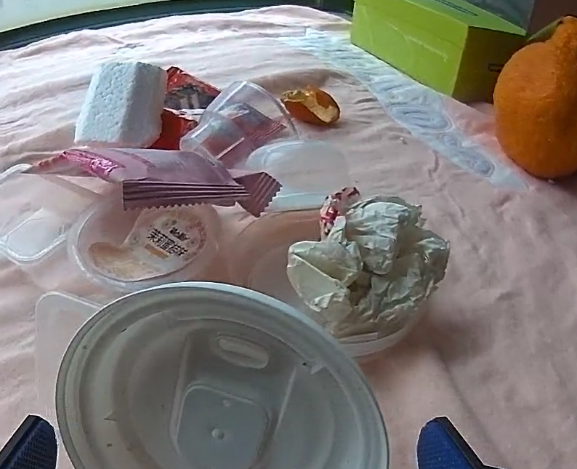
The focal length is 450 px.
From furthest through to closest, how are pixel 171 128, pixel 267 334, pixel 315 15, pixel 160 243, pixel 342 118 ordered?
pixel 315 15
pixel 342 118
pixel 171 128
pixel 160 243
pixel 267 334

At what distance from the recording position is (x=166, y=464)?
4.97 inches

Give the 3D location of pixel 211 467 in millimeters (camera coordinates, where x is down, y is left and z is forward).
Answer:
(71, 23, 122)

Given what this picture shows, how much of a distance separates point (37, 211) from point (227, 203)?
14.1 cm

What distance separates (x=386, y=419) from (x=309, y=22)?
629 millimetres

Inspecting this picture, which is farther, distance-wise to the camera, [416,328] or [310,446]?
[416,328]

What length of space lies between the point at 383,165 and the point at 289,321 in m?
0.24

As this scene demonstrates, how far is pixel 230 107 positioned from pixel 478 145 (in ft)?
0.80

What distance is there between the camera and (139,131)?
0.28m

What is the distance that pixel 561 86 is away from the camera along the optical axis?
0.30 metres

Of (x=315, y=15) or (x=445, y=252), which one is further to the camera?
(x=315, y=15)

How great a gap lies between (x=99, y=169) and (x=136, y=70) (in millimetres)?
156

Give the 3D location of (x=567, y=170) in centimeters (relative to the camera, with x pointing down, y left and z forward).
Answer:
(-6.2, -24.2, 33.2)

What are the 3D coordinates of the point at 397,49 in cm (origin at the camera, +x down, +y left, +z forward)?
(-22.5, -13.5, 50.1)

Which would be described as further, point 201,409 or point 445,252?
point 445,252

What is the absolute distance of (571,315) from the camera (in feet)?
0.74

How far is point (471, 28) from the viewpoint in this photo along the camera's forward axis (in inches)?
15.59

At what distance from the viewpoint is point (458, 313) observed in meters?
0.22

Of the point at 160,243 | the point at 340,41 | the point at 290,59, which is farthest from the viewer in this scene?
the point at 340,41

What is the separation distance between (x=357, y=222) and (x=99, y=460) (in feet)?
0.44

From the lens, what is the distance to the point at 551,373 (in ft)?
0.63

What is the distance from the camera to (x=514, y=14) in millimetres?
956

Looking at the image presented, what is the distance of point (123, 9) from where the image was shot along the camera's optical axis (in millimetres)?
620
